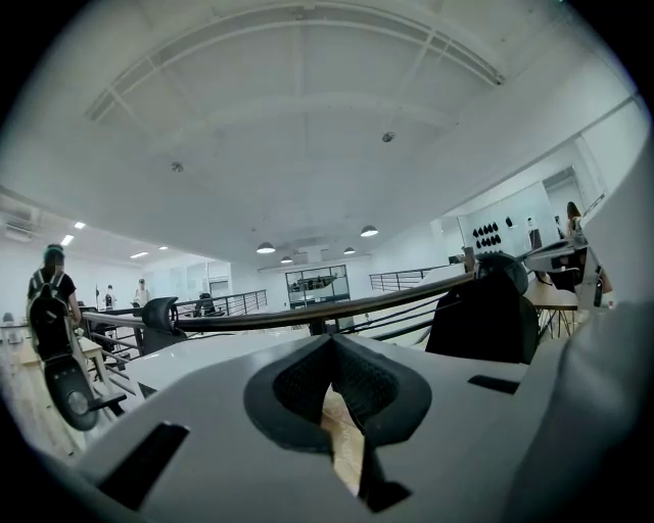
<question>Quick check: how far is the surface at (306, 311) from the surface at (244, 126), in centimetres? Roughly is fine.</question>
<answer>266 cm.</answer>
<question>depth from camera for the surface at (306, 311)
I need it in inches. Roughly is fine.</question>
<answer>29 in.</answer>
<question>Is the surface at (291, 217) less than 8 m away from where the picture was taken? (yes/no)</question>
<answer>Yes.</answer>
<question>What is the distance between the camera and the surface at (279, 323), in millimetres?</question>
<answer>715 mm.</answer>
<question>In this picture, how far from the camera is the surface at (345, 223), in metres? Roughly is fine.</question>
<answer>5.28 m.</answer>
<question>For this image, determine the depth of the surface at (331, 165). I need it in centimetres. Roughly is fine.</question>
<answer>285 cm.</answer>
